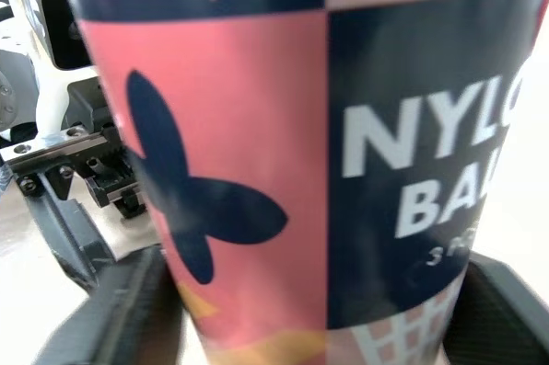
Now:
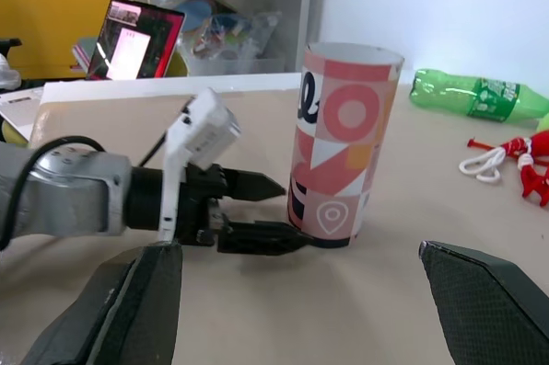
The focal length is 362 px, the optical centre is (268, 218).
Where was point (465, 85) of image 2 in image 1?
out of view
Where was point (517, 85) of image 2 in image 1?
out of view
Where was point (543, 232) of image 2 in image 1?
out of view
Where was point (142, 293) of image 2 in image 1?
on the gripper
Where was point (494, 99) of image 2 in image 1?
out of view
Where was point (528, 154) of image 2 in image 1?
out of view
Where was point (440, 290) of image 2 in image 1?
on the gripper
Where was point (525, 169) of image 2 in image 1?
out of view
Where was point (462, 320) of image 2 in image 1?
on the gripper
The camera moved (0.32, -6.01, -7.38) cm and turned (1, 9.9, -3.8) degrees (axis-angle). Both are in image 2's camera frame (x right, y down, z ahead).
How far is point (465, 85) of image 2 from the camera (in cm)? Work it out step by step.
Match in image 1: out of view, so can't triangulate
Depth ~ 61.5 cm
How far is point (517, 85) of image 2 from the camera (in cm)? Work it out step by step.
Match in image 1: out of view, so can't triangulate
Depth ~ 59.8 cm
